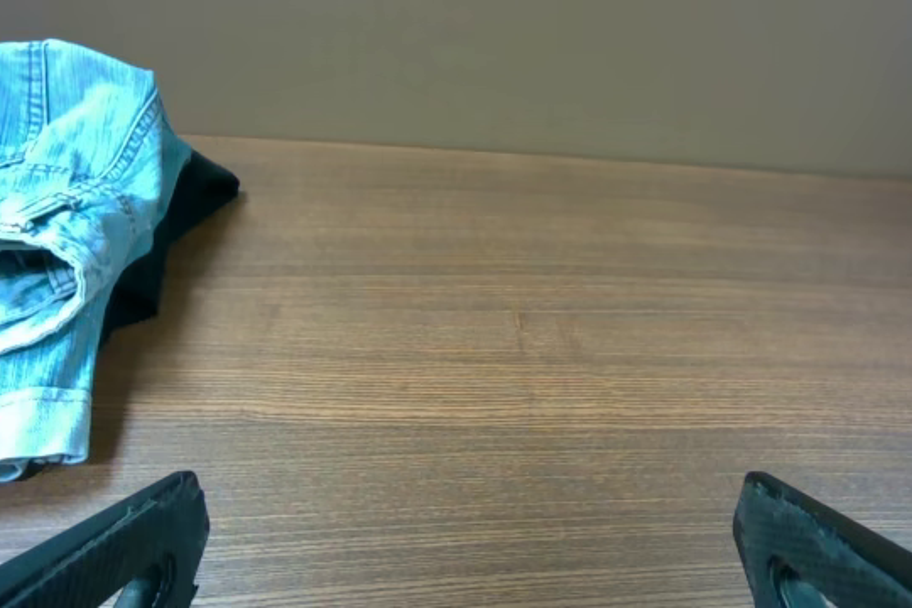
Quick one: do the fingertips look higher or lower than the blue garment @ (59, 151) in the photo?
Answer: Lower.
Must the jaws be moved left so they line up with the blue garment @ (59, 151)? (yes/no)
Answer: Yes.
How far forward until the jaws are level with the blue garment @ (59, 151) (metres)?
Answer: 0.270 m.
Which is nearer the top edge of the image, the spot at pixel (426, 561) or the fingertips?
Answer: The fingertips.
